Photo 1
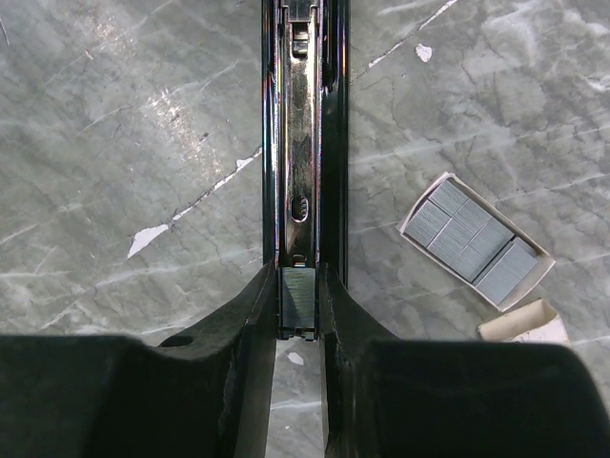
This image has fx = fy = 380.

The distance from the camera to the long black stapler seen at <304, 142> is 5 inches.
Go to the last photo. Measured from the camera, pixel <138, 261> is 7 inches away.
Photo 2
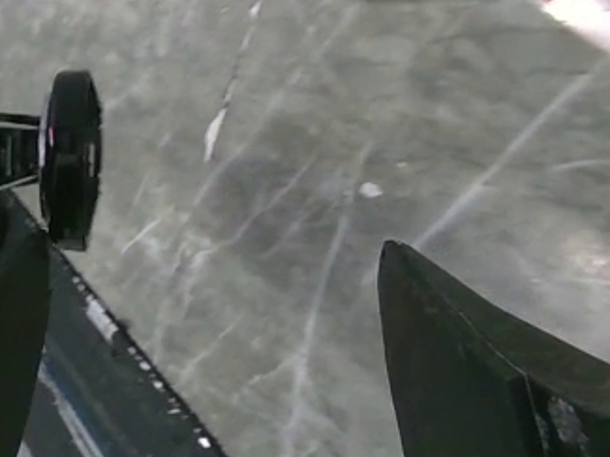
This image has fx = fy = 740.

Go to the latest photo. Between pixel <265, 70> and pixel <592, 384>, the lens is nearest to pixel <592, 384>.
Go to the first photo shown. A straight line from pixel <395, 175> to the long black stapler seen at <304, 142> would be 2 inches long.
